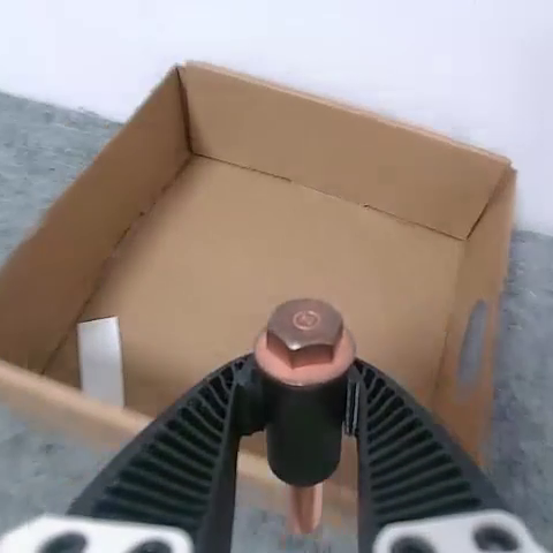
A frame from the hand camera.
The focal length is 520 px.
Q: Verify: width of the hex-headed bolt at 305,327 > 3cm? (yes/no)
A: no
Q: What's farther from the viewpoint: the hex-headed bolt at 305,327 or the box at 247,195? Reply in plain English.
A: In terms of distance to the camera, between the hex-headed bolt at 305,327 and the box at 247,195 the larger belongs to the box.
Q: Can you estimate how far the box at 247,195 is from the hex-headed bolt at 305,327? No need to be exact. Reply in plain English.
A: The actual distance between the hex-headed bolt at 305,327 and the box at 247,195 is close to 0.22m.
